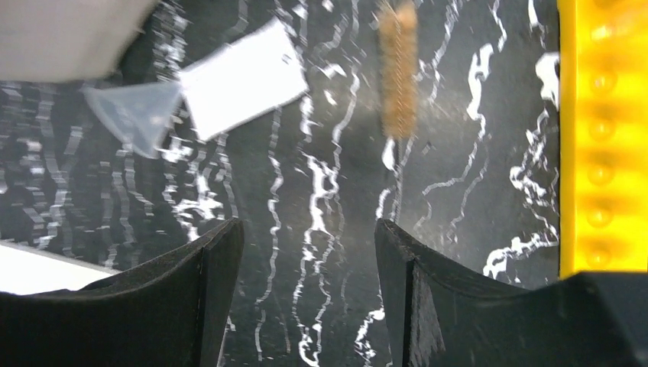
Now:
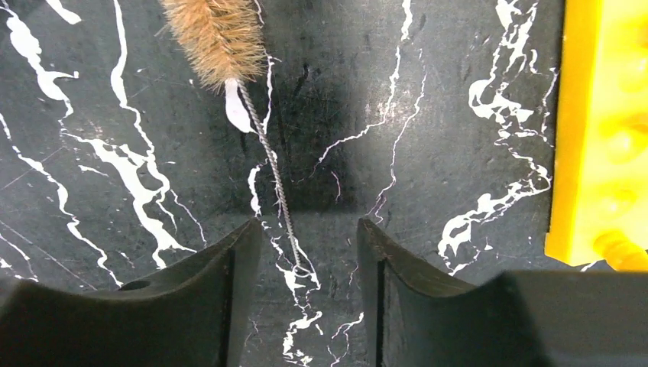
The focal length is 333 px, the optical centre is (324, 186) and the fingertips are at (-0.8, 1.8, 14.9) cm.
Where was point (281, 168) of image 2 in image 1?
[400, 193]
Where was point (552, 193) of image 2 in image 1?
[559, 248]
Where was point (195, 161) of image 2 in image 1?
[356, 179]
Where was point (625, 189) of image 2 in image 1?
[603, 246]
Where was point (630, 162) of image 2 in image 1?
[603, 228]
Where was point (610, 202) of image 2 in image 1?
[595, 255]
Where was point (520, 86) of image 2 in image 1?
[538, 175]
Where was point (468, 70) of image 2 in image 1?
[510, 160]
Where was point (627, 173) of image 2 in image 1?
[603, 236]
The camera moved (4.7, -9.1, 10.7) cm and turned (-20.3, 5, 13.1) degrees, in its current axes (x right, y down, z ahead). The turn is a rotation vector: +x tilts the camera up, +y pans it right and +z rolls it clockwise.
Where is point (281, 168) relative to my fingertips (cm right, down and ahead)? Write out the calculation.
Same point in image 1: (400, 193)
Lens distortion: small
Without the rotation = (400, 193) rotated by (20.3, -5, -13.1) degrees = (359, 57)
Shift in y = 57 − 168 = -111 px
Pixels from centre = 57 − 186 = -129 px
Depth = (focal length × move down − pixels from centre × move ahead) / shift = (333 × (-9.1) − (-129) × 10.7) / (-111) = (-3030.3 − (-1380.3)) / (-111) = -1650 / (-111) = 14.9 cm
Right of the camera = (x − centre x) × depth / focal length = (281 − 324) × 14.9 / 333 = -1.9 cm
Down from the camera = (y − centre y) × depth / focal length = (168 − 186) × 14.9 / 333 = -0.8 cm
Offset = (right, down, depth) − fingertips = (-1.9, -0.8, 14.9) − (-0.8, 1.8, 14.9) = (-1.1, -2.6, 0.0) cm
Between the fingers? no
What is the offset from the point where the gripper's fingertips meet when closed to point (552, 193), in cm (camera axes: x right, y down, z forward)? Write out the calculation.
Same point in image 1: (559, 248)
Lens distortion: small
Without the rotation = (559, 248) rotated by (20.3, -5, -13.1) degrees = (517, 79)
Shift in y = 79 − 193 = -114 px
Pixels from centre = 79 − 186 = -107 px
Depth = (focal length × move down − pixels from centre × move ahead) / shift = (333 × (-9.1) − (-107) × 10.7) / (-114) = (-3030.3 − (-1144.9)) / (-114) = -1885.4 / (-114) = 16.5 cm
Right of the camera = (x − centre x) × depth / focal length = (552 − 324) × 16.5 / 333 = 11.3 cm
Down from the camera = (y − centre y) × depth / focal length = (193 − 186) × 16.5 / 333 = 0.3 cm
Offset = (right, down, depth) − fingertips = (11.3, 0.3, 16.5) − (-0.8, 1.8, 14.9) = (12.1, -1.5, 1.6) cm
Between the fingers? no
